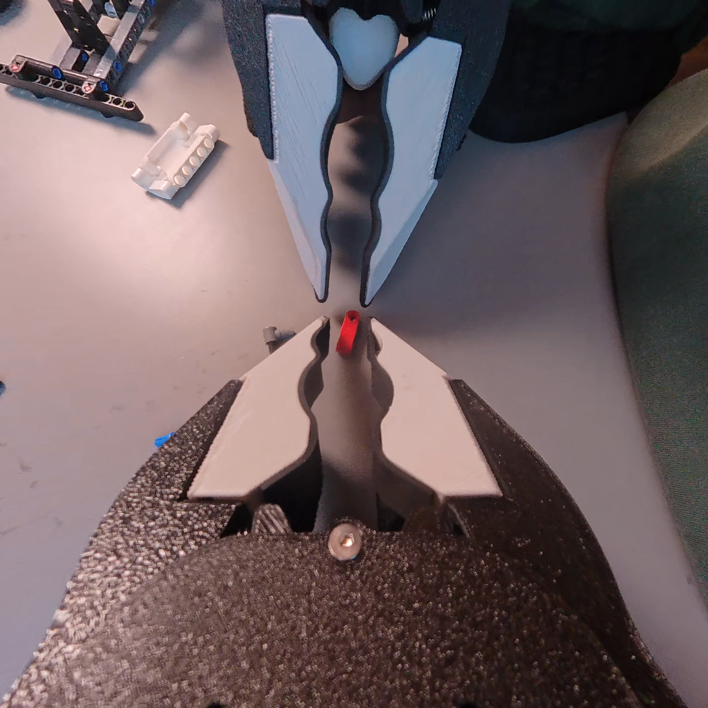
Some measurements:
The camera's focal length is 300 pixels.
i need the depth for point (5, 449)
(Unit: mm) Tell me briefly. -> The range from the camera to point (5, 449) is 141mm.
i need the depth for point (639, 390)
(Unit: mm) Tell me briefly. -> The range from the camera to point (639, 390) is 158mm.
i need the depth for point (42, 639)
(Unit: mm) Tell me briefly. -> The range from the camera to point (42, 639) is 123mm.
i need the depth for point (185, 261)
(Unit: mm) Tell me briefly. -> The range from the camera to point (185, 261) is 172mm.
